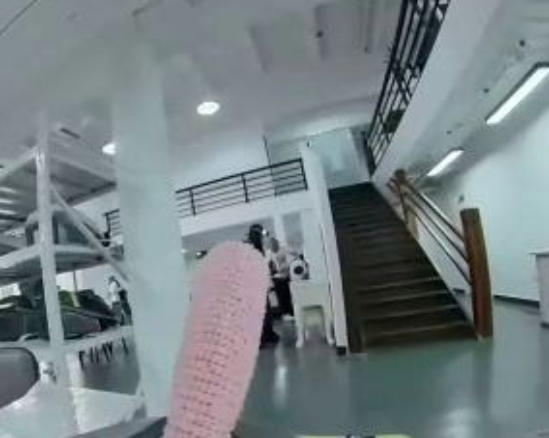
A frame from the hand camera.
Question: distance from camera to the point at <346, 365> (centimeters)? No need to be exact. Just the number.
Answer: 243

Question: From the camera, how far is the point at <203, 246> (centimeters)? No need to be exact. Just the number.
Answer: 705

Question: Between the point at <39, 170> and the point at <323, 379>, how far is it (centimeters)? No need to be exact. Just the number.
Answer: 237

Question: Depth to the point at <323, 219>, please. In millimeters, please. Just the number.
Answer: 3112

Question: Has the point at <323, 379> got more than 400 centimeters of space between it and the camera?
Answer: No

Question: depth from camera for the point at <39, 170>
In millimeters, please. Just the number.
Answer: 919

